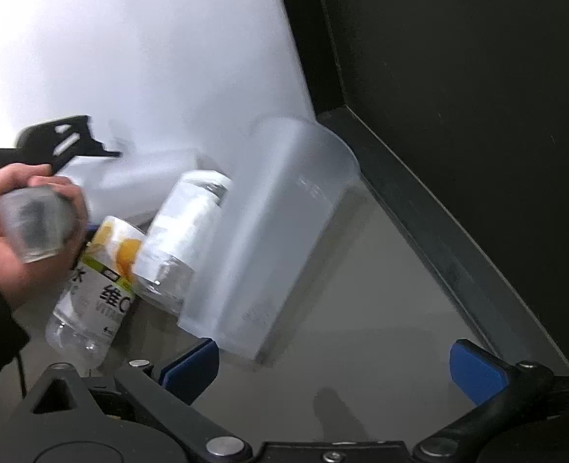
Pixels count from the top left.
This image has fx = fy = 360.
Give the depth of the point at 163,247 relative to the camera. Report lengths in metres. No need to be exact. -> Estimated at 0.25 m.
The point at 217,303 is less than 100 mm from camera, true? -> No
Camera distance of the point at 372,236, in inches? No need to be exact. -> The camera is 10 in from the point at 372,236.
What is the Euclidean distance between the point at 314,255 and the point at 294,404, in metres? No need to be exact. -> It's about 0.11 m.
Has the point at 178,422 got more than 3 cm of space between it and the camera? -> Yes
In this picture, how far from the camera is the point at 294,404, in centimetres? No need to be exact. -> Somewhere near 21 cm.
